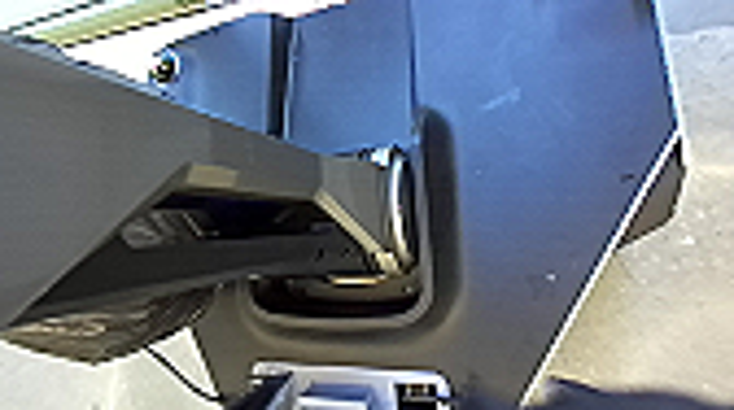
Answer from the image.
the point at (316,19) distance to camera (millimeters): 548
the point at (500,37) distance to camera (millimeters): 400
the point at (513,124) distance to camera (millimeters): 382
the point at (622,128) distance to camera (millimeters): 350
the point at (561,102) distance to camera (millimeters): 371
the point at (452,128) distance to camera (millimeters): 398
